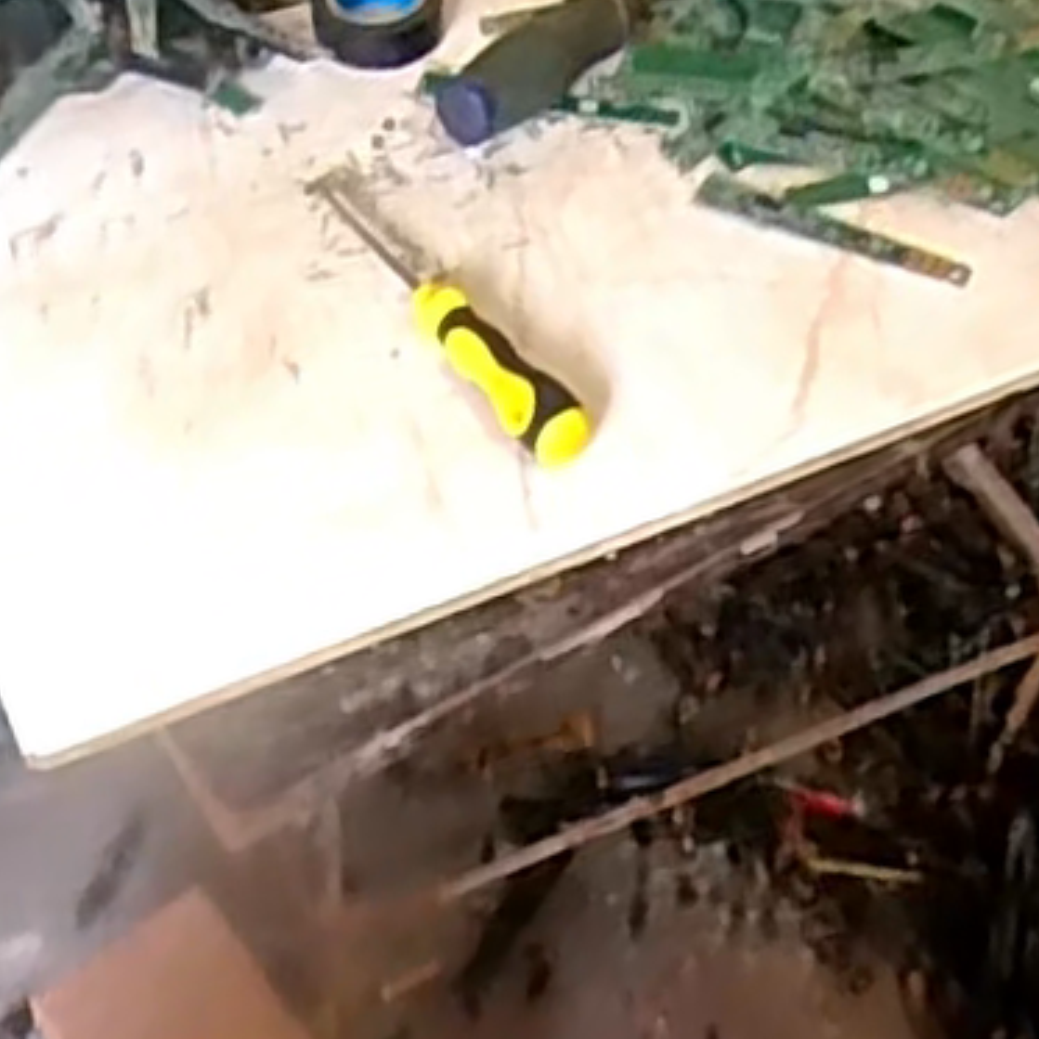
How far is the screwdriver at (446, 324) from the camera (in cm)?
57.3
